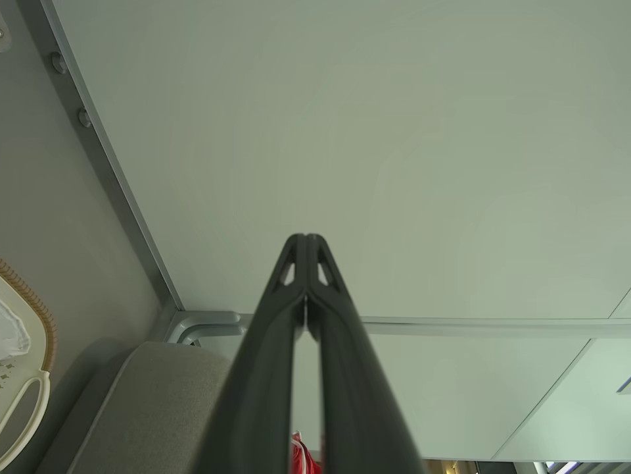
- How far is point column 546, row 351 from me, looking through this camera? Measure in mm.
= 839
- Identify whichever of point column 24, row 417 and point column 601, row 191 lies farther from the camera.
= point column 601, row 191
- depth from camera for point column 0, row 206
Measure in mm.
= 442
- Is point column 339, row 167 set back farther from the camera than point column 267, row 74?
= Yes.
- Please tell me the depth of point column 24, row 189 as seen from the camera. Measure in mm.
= 482
